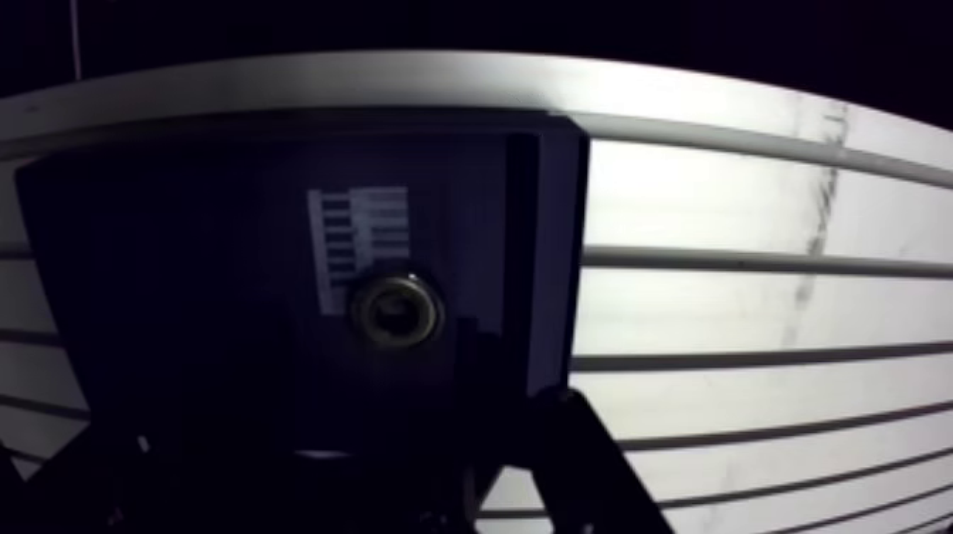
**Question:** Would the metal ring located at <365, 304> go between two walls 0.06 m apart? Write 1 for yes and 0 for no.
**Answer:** 1

